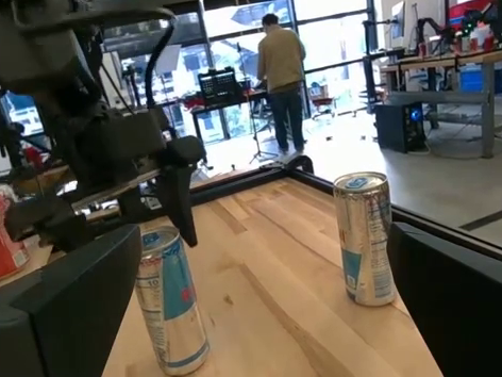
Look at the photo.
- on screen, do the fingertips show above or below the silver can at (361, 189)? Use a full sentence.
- In the shot, the fingertips are below the silver can at (361, 189).
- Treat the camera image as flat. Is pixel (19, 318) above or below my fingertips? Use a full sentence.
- In the camera image, pixel (19, 318) is below the fingertips.
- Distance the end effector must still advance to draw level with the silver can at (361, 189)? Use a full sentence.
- The forward distance from the fingertips along the tool axis to the silver can at (361, 189) is 20.9 centimeters.
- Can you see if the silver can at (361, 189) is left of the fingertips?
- no
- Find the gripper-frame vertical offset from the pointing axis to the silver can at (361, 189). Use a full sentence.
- The up/down offset of the silver can at (361, 189) from the tool axis, in the gripper's frame, is 6.1 centimeters down.
